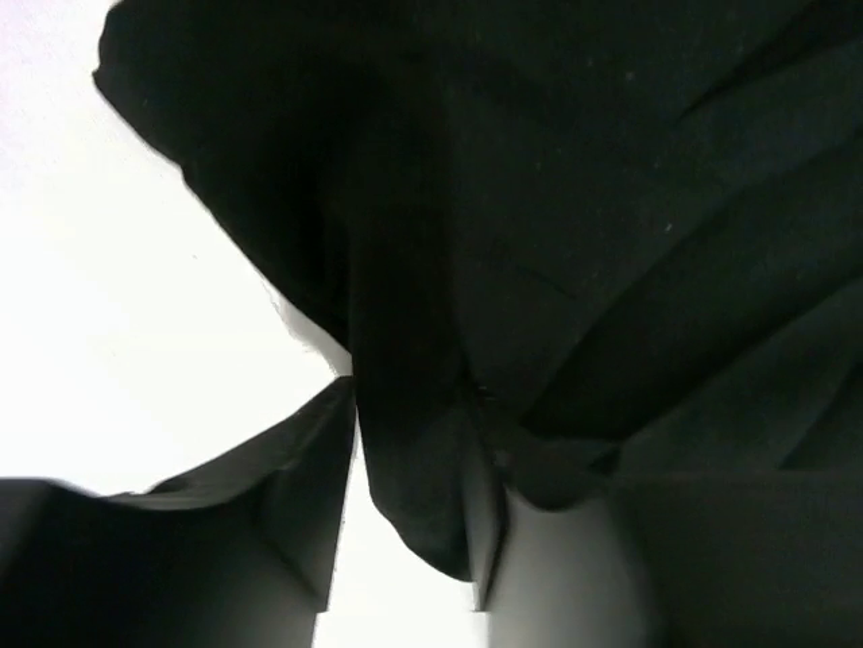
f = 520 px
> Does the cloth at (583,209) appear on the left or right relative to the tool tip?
right
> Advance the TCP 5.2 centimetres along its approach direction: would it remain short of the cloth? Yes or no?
No
